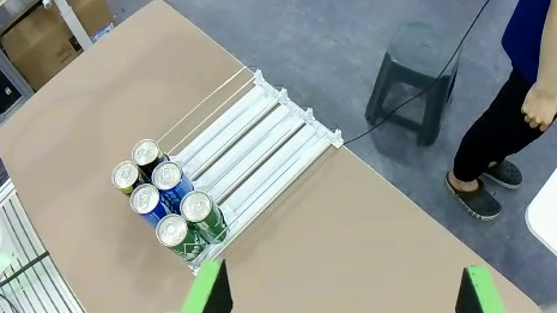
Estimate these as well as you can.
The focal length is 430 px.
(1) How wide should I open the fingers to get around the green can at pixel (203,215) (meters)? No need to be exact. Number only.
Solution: 0.05
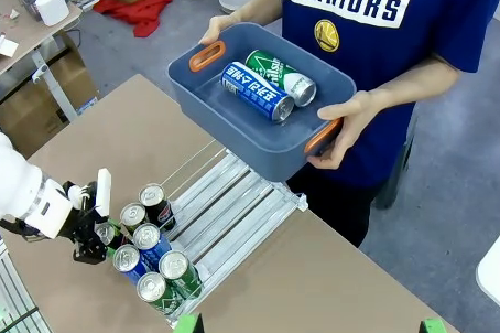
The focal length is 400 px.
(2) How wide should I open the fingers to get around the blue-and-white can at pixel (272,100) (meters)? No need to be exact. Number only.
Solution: 0.05
